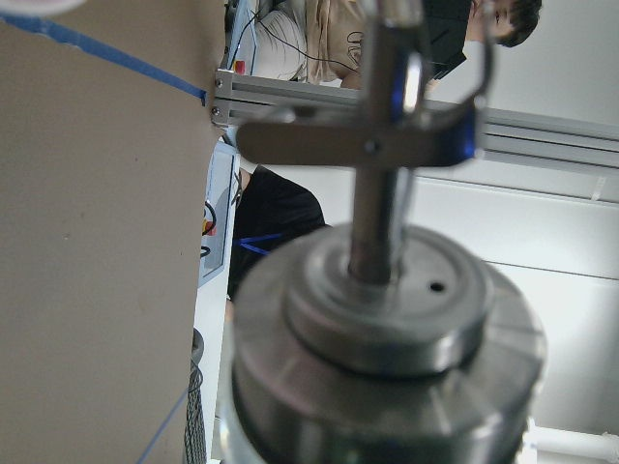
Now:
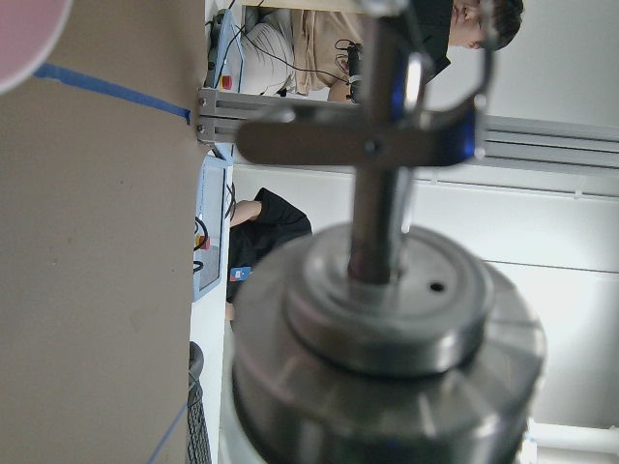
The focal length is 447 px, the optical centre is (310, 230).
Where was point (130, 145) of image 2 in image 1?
[146, 122]
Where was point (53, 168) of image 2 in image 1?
[70, 139]
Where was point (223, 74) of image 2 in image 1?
[237, 59]
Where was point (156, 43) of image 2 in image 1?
[176, 18]
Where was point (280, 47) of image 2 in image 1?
[292, 36]
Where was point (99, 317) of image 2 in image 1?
[107, 297]
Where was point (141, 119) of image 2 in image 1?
[158, 96]
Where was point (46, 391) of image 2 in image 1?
[53, 369]
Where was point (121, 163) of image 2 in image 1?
[136, 140]
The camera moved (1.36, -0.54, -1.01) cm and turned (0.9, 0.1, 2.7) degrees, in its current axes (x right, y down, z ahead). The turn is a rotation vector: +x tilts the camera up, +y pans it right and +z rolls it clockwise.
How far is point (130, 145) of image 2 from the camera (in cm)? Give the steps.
Same point in image 1: (146, 122)
Lens distortion: small
Corrected for the turn = (146, 122) rotated by (-0.9, -0.1, -2.7) degrees = (141, 137)
Shift in x = 141 - 130 = 11 px
Pixels from centre = 141 - 310 = -169 px
Depth = (focal length × move right - pixels from centre × move ahead) / shift = (447 × 1.36 - (-169) × (-1.01)) / 11 = (607.92 - 170.69) / 11 = 437.23 / 11 = 39.7 cm
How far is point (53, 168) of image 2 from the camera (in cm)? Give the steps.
Same point in image 1: (70, 139)
Lens distortion: small
Corrected for the turn = (70, 139) rotated by (-0.9, -0.1, -2.7) degrees = (66, 158)
Shift in x = 66 - 53 = 13 px
Pixels from centre = 66 - 310 = -244 px
Depth = (focal length × move right - pixels from centre × move ahead) / shift = (447 × 1.36 - (-244) × (-1.01)) / 13 = (607.92 - 246.44) / 13 = 361.48 / 13 = 27.8 cm
